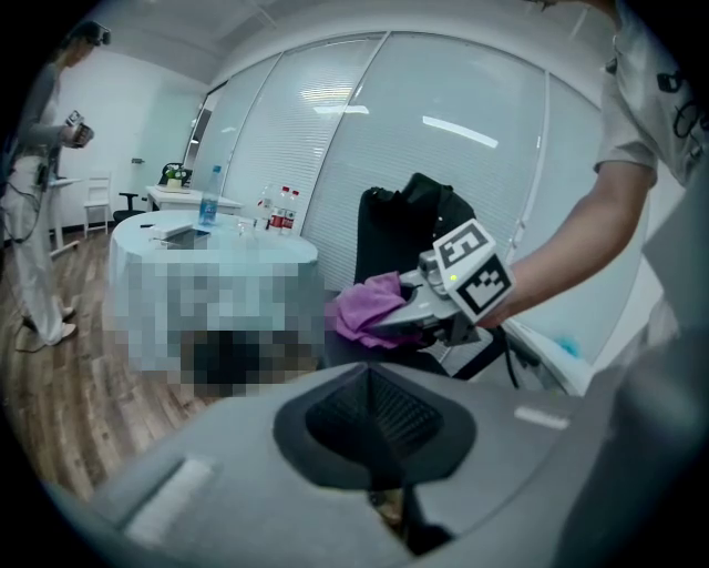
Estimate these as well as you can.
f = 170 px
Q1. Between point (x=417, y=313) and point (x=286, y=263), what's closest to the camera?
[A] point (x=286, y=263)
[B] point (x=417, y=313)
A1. B

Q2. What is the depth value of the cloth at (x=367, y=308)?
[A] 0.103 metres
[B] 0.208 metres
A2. B

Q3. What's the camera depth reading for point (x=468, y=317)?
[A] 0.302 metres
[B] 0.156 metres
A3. B

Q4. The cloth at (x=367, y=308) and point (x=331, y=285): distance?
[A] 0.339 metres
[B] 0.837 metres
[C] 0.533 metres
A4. B

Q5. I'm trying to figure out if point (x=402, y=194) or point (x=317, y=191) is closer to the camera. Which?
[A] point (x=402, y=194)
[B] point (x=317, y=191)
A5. A

